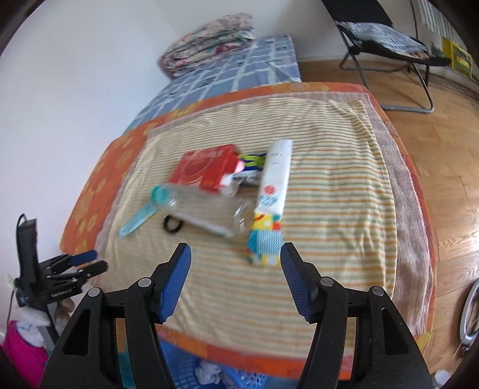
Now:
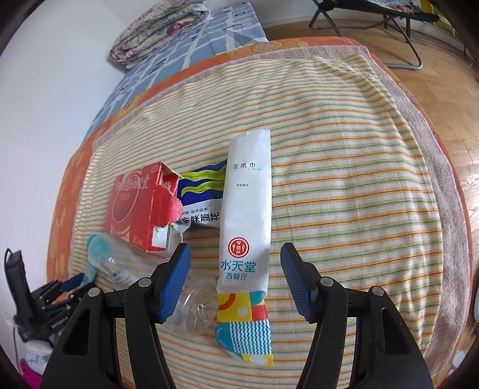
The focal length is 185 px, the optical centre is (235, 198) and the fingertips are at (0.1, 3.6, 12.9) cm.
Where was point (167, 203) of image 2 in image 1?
[235, 164]
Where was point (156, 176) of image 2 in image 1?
[228, 151]
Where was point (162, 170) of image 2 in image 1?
[233, 148]
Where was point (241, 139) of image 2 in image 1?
[276, 142]
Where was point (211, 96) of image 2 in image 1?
[257, 117]
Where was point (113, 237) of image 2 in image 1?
[181, 186]
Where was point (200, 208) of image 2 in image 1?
[249, 173]
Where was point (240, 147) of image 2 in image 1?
[275, 146]
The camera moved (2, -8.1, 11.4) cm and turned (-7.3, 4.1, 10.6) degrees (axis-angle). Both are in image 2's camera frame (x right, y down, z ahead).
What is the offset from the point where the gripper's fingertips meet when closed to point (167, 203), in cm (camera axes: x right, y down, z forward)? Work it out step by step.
Match in image 1: (235, 164)
Lens distortion: small
Without the rotation = (235, 164) rotated by (7.3, -4.1, -10.6) degrees = (213, 141)
Disparity in y = 141 - 203 = -62 px
Pixels from centre = 141 - 198 = -57 px
Depth = (focal length × move down - pixels from centre × move ahead) / disparity = (185 × (-8.1) - (-57) × 11.4) / (-62) = (-1498.5 - (-649.8)) / (-62) = -848.7 / (-62) = 13.7 cm
Right of the camera ≈ -5.3 cm
Down from the camera ≈ 0.4 cm
Offset = (right, down, depth) - fingertips = (-5.3, 0.4, 13.7) - (0.1, 3.6, 12.9) = (-5.4, -3.2, 0.8) cm
Between the fingers? no
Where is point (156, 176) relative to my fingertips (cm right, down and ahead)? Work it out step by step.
Match in image 1: (228, 151)
Lens distortion: small
Without the rotation = (228, 151) rotated by (7.3, -4.1, -10.6) degrees = (203, 128)
Disparity in y = 128 - 176 = -48 px
Pixels from centre = 128 - 198 = -70 px
Depth = (focal length × move down - pixels from centre × move ahead) / disparity = (185 × (-8.1) - (-70) × 11.4) / (-48) = (-1498.5 - (-798)) / (-48) = -700.5 / (-48) = 14.6 cm
Right of the camera ≈ -6.7 cm
Down from the camera ≈ -1.8 cm
Offset = (right, down, depth) - fingertips = (-6.7, -1.8, 14.6) - (0.1, 3.6, 12.9) = (-6.8, -5.4, 1.7) cm
Between the fingers? no
